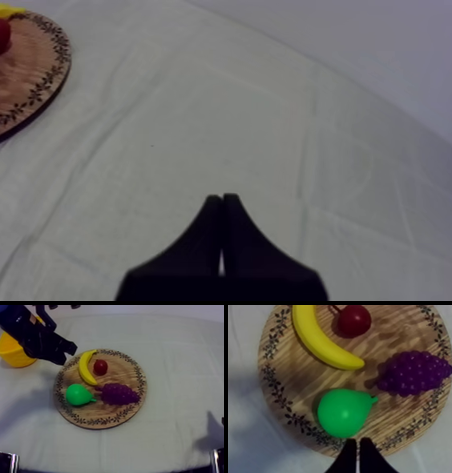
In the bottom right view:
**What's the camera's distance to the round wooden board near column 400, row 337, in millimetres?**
340 millimetres

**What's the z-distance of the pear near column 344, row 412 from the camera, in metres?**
0.280 metres

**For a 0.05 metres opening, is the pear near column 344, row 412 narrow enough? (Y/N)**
N

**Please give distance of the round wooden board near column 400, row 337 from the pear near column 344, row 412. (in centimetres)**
16.9 centimetres

